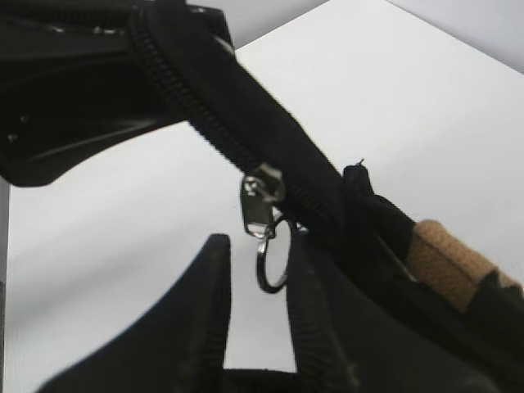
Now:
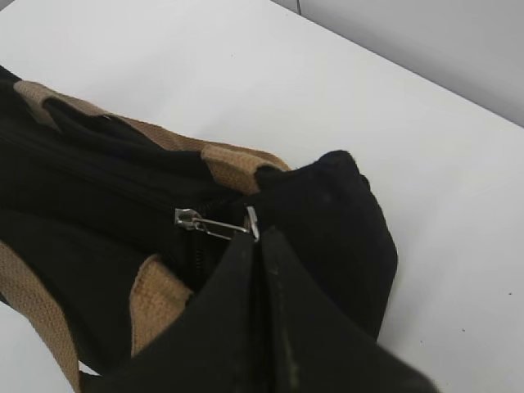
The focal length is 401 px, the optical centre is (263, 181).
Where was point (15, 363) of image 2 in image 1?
out of view
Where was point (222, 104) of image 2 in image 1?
[510, 219]
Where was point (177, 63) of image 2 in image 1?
[438, 150]
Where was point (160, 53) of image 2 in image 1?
[413, 133]
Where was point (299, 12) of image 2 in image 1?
out of view
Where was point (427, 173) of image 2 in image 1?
out of view
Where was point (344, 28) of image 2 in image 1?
out of view
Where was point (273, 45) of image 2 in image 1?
out of view
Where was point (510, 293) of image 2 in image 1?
out of view
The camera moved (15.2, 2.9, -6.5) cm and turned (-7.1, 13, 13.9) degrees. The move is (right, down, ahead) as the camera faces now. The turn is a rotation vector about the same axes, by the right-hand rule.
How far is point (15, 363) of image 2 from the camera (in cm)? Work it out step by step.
Match in image 1: out of view, so can't triangulate
Depth by eye ≈ 34.6 cm
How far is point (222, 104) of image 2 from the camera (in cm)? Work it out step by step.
Match in image 1: (510, 219)
Lens distortion: small
Without the rotation = (510, 219) rotated by (7.1, -13, -13.9) degrees = (396, 124)
Shift in x = 396 - 222 = 174 px
Pixels from centre = 396 - 263 = 133 px
Depth = (focal length · move right - pixels from centre · move ahead) / shift = (401 · 15.2 - 133 · (-6.5)) / 174 = (6095.2 - (-864.5)) / 174 = 6959.7 / 174 = 40.0 cm
